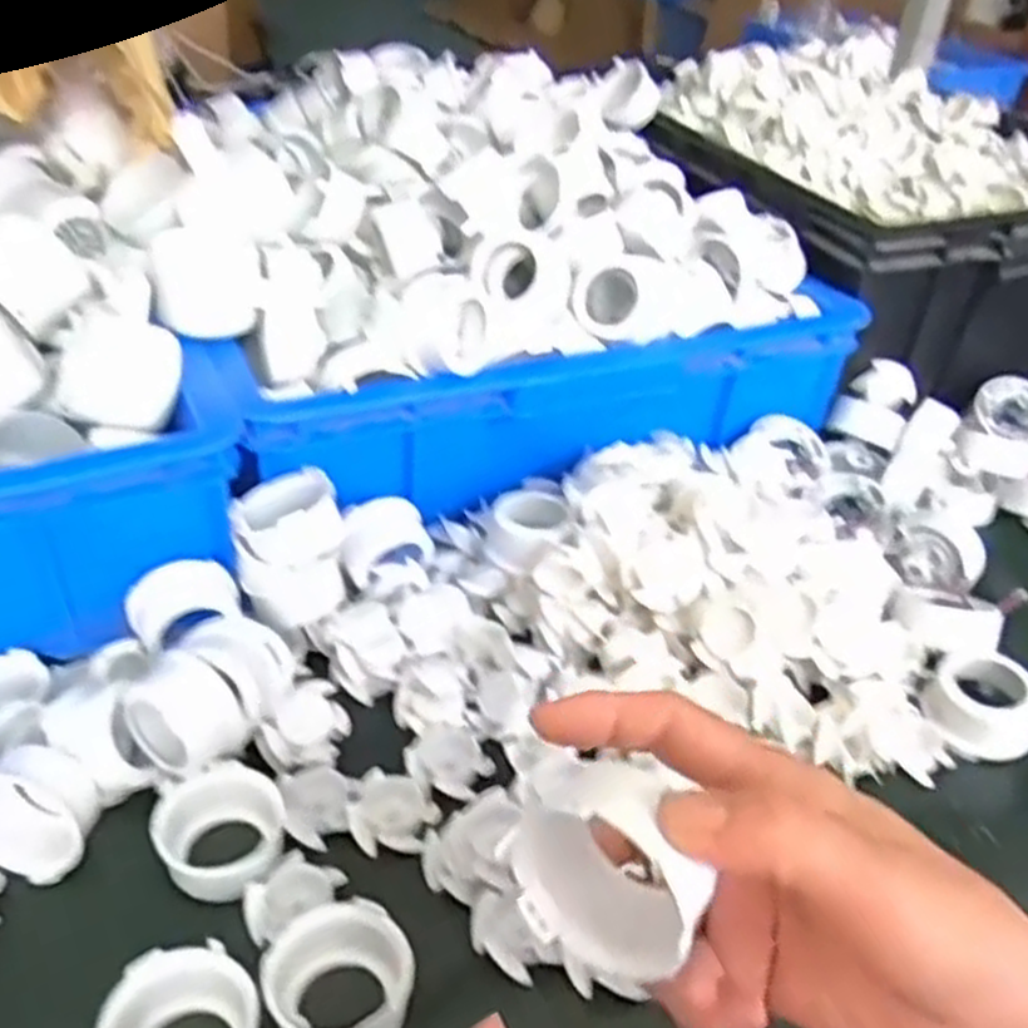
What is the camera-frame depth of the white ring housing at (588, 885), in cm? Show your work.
Edges: (623, 760), (625, 983)
Real size across the line of sight: about 6.0 cm
Apparent size = sqrt((625 - 623)^2 + (983 - 760)^2) = 223 px
Focal length: about 970 px
Depth = focal length * real size / apparent size = 970 * 6.0 / 223 = 26.1 cm
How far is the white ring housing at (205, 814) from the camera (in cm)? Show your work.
Edges: (221, 763), (220, 903)
Real size across the line of sight: about 6.2 cm
Apparent size = sqrt((221 - 220)^2 + (903 - 763)^2) = 140 px
Depth = focal length * real size / apparent size = 970 * 6.2 / 140 = 43.0 cm
